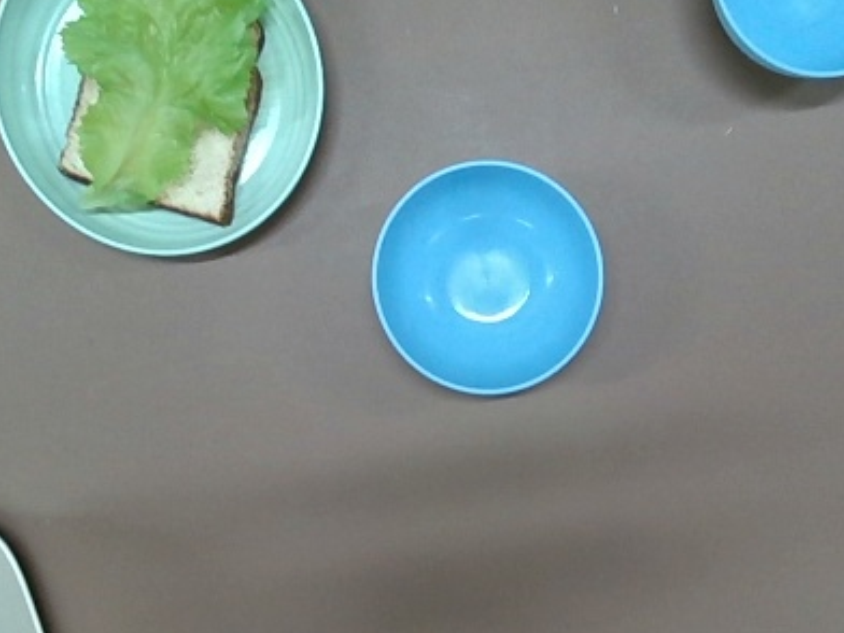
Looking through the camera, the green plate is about 505 millimeters away.
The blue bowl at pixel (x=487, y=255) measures 135 millimeters across.
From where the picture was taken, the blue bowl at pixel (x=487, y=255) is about 521 millimeters away.
